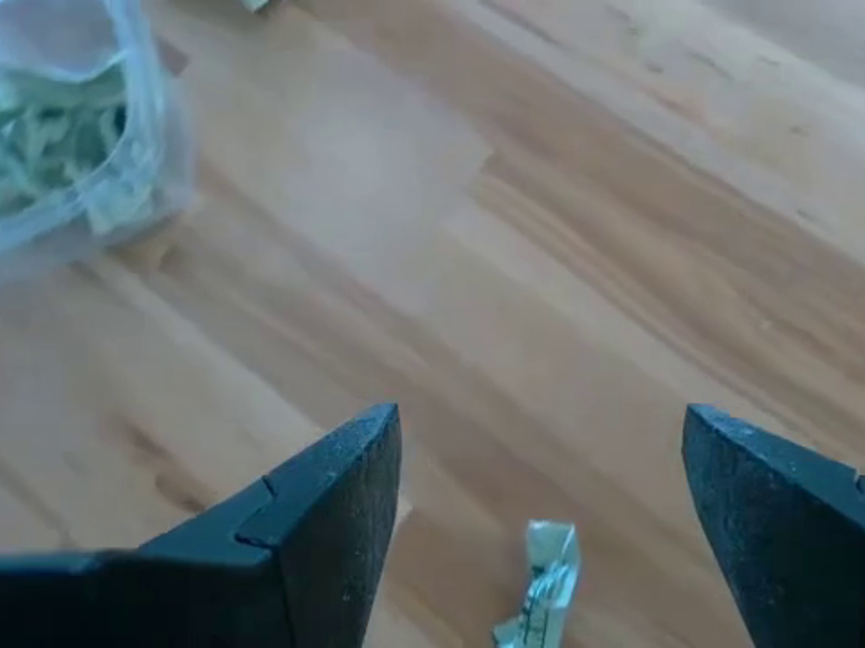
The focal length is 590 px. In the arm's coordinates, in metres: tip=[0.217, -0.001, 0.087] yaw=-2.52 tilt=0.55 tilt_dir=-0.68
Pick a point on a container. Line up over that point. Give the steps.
Container: at (58, 38)
Spot straight below the gripper: (570, 425)
Gap right in the picture ~ -0.227 m
Gap up in the picture ~ 0.170 m
Picture right, in the arm's axes = (cos(yaw), sin(yaw)) = (cos(-2.52), sin(-2.52)) = (-0.813, -0.582)
Picture up, in the arm's axes = (-sin(yaw), cos(yaw)) = (0.582, -0.813)
Move = gap right * picture right + gap up * picture up = -0.227 * (-0.813, -0.582) + 0.170 * (0.582, -0.813) = (0.283, -0.006) m
Goal = tip + move = (0.217, -0.001) + (0.283, -0.006) = (0.500, -0.007) m
Length of the move = sqrt(0.283**2 + (-0.006)**2) = 0.283 m
Already lined up (within 0.02 m)? 0.283 >= 0.02, so no
